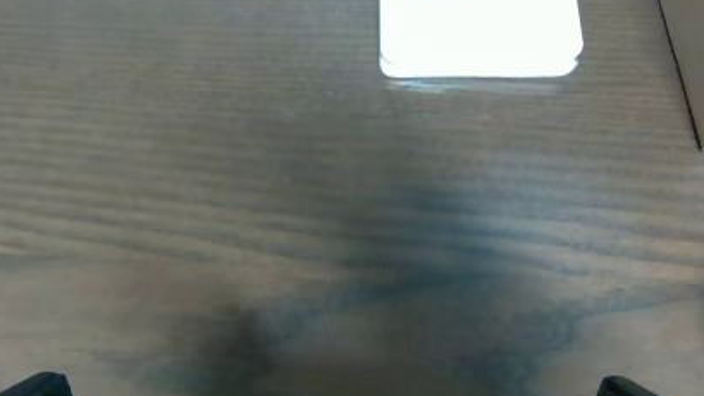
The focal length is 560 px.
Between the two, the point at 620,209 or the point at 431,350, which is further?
the point at 620,209

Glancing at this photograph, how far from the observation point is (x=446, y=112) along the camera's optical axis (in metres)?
0.228

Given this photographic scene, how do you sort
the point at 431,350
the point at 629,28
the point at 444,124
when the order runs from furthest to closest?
1. the point at 629,28
2. the point at 444,124
3. the point at 431,350

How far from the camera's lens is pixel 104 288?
7.69 inches

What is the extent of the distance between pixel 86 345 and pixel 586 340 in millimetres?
168

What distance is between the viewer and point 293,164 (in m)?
0.218

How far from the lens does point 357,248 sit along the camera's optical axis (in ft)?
0.662

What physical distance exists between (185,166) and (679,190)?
187 mm

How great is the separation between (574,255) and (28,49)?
246mm

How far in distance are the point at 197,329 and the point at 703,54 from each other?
0.717 ft

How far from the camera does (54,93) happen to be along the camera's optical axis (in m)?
0.235

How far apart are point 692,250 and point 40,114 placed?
259mm

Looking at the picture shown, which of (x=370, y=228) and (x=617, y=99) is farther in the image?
(x=617, y=99)

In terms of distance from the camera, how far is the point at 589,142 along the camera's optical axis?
221 millimetres

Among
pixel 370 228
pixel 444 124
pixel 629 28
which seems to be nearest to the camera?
pixel 370 228

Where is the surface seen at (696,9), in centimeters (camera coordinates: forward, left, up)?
(22.9, -13.7, 7.5)

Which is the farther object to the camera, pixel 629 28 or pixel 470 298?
pixel 629 28

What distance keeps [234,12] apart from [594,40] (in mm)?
158

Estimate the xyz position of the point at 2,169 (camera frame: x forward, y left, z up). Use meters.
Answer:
(0.218, 0.141, 0.011)

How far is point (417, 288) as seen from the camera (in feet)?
0.639

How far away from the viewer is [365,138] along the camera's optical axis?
0.223 metres

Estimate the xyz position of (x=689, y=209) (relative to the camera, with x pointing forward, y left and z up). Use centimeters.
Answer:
(20.8, -12.2, -0.4)

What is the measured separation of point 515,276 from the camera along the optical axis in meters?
0.196
